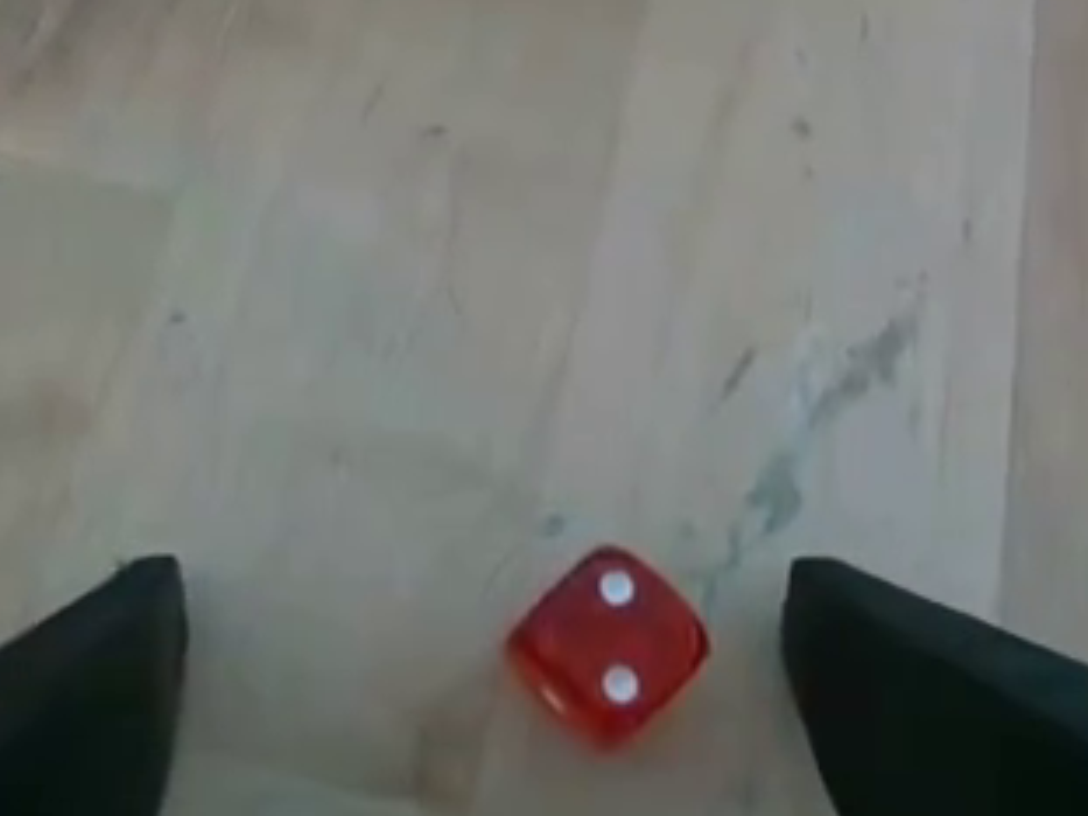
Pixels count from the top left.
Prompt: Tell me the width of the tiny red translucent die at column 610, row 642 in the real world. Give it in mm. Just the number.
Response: 15

